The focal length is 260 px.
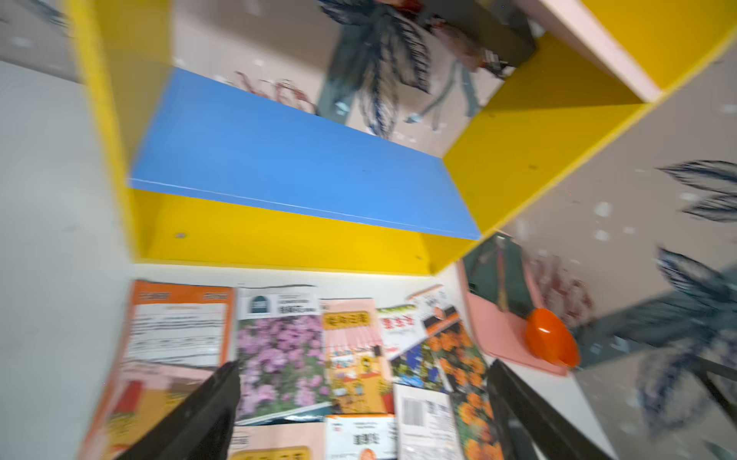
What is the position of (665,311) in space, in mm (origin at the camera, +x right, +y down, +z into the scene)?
(621, 168, 532)

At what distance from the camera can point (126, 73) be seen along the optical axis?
20.3cm

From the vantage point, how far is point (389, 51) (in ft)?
1.78

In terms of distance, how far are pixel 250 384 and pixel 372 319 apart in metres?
0.20

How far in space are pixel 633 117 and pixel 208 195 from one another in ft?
1.58

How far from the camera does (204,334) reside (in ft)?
1.01

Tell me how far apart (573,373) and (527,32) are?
73.6cm

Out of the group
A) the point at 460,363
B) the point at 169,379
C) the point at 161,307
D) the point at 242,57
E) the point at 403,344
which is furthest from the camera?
the point at 242,57

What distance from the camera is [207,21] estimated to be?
1.458 ft

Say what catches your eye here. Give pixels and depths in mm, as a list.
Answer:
- purple-flower bag (278, 358): 329 mm

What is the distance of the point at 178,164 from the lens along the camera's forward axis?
26.2 cm

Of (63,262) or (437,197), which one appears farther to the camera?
(437,197)

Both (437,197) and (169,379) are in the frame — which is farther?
(437,197)

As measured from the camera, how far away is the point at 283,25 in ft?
1.55

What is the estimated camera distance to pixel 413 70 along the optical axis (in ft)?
1.91

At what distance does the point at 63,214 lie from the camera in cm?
31.6

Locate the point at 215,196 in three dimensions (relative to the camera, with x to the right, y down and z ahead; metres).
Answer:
(-0.152, -0.028, 0.266)

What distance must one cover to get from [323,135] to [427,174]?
0.21 m
